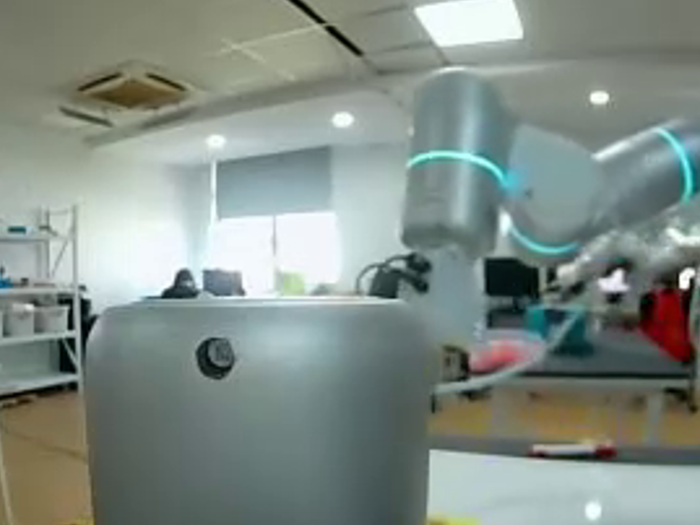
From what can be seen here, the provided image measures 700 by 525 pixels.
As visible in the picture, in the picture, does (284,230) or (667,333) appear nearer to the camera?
(667,333)

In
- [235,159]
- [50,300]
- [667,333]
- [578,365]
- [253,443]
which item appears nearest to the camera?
[253,443]

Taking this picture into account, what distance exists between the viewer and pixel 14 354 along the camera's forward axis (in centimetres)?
412.2

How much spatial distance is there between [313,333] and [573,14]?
3654mm

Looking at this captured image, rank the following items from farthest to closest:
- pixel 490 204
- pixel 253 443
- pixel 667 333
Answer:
1. pixel 667 333
2. pixel 490 204
3. pixel 253 443

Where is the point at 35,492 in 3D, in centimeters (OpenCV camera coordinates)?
(-150.2, 111.6, 218.3)

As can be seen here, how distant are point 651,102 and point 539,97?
105.6 centimetres

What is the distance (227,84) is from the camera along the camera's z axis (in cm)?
425.1

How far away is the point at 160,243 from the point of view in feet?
18.589

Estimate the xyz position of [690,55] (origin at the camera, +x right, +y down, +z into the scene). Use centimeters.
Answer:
(256.8, -154.3, 331.7)

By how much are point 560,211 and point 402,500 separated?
0.511 m

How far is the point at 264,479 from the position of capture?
0.074 metres

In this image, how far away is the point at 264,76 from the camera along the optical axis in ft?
13.562

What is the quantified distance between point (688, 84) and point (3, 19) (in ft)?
15.990

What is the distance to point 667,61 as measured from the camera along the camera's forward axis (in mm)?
3393

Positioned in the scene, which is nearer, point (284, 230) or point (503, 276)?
point (503, 276)

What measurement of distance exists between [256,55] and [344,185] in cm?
190.4

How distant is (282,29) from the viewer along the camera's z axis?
331.6cm

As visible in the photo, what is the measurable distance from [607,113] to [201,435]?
5231mm

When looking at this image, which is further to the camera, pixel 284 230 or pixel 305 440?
pixel 284 230

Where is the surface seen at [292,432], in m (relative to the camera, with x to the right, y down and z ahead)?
(-0.008, 0.024, 0.075)

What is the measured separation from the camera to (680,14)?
2795mm

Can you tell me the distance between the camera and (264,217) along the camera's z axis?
5.594 meters
